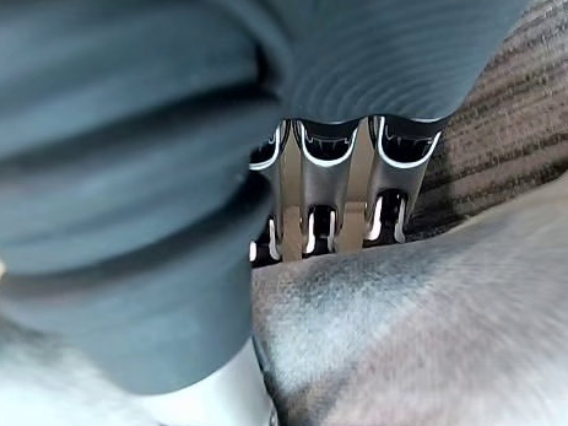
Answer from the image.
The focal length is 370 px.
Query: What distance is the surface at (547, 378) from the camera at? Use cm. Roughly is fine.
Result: Somewhere near 8 centimetres.
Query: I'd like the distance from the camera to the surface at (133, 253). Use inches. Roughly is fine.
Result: I'd estimate 2 inches.
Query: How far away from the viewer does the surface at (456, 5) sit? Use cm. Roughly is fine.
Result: Estimated at 7 centimetres.
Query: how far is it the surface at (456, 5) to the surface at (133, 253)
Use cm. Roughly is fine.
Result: Around 7 centimetres.
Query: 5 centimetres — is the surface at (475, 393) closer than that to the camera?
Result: nope
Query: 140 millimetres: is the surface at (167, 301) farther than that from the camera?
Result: nope
